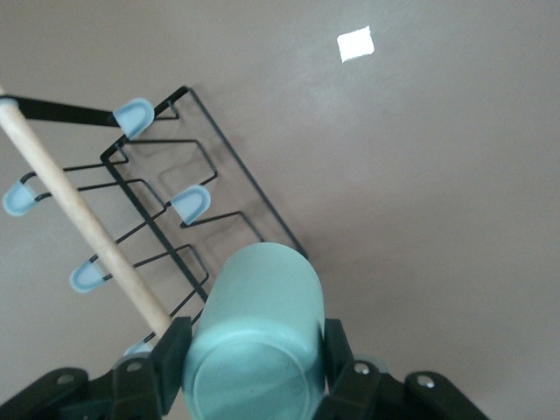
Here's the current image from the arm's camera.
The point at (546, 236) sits thirteen inches from the camera.
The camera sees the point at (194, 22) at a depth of fourteen inches.
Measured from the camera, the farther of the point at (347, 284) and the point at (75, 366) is the point at (75, 366).
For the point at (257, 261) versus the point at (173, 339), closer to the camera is the point at (173, 339).
